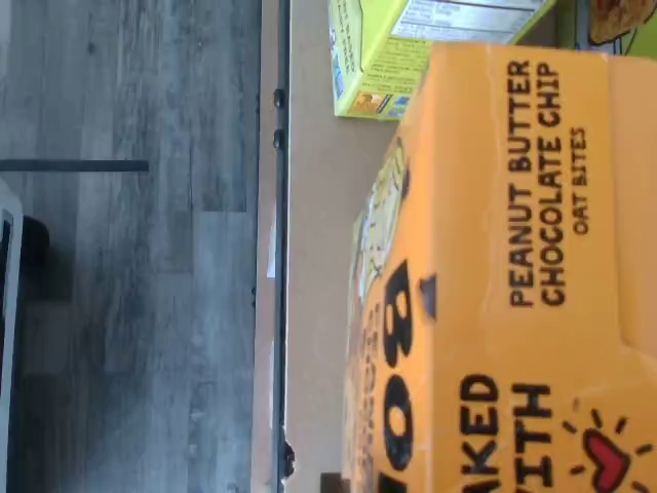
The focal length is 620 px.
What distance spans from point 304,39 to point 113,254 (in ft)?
2.436

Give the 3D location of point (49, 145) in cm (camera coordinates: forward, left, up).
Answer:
(95.9, 44.2, 17.3)

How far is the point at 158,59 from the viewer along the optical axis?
1.007 meters

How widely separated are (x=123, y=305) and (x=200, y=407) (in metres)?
0.190

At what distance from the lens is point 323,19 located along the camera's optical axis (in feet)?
0.916

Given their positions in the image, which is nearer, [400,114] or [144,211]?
[400,114]

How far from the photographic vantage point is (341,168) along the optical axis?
0.874ft

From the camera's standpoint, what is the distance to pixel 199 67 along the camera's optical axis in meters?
1.013

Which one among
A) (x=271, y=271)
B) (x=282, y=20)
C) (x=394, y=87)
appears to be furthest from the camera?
(x=271, y=271)

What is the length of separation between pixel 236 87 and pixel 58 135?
0.286 m

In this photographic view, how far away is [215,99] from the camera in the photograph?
1.007m

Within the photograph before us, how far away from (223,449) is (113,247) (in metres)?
0.344

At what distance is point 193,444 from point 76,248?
34.0cm

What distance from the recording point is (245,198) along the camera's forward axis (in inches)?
38.71

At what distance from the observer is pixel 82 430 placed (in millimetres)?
889

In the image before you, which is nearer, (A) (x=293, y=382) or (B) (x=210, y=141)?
(A) (x=293, y=382)

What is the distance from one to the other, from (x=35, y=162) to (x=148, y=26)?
0.285 m

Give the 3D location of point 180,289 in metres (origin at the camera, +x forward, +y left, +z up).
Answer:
(0.943, 0.239, -0.048)

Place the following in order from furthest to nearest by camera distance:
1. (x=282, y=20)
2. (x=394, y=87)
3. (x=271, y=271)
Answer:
1. (x=271, y=271)
2. (x=282, y=20)
3. (x=394, y=87)

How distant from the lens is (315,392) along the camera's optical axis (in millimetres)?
246

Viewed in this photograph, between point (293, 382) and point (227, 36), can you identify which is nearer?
point (293, 382)

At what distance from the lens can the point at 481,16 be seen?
0.194m

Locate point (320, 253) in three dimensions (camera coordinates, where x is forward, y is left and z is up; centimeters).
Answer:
(25.8, 0.7, 0.2)
